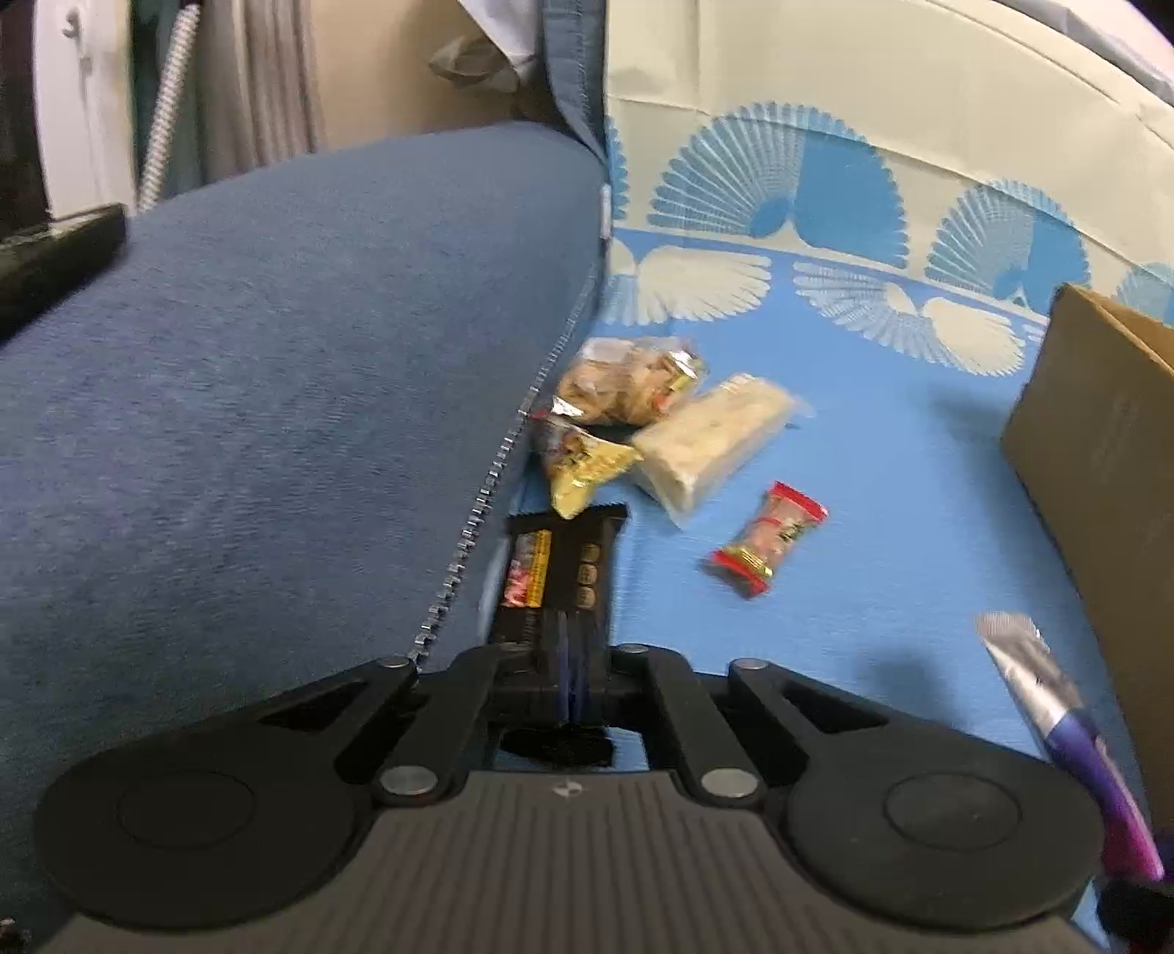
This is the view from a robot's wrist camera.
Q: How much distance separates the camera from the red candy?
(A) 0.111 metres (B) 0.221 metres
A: B
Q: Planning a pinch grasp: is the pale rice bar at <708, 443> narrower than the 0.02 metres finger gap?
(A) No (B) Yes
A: A
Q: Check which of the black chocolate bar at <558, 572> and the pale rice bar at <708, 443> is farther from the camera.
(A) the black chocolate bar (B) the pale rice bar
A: B
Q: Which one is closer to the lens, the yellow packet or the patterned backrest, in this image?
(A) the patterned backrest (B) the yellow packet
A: B
